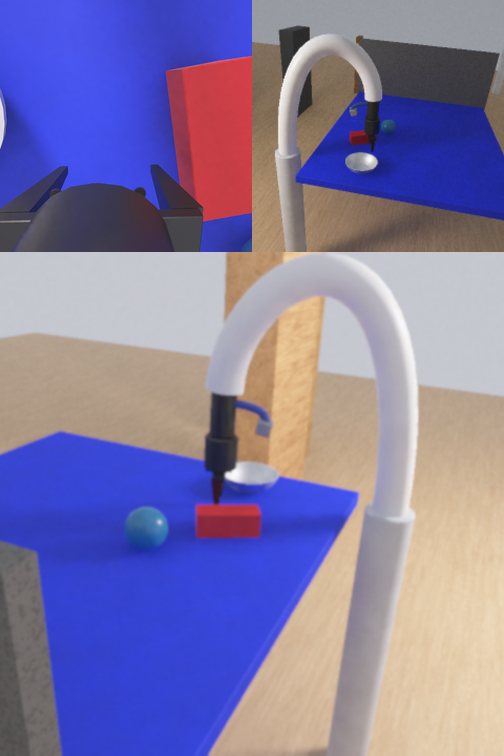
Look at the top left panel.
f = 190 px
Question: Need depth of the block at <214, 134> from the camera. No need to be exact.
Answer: 12 centimeters

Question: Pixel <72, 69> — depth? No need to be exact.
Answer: 15 centimeters

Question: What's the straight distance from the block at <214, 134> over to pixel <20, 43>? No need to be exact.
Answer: 15 centimeters

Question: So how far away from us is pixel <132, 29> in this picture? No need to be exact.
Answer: 14 centimeters

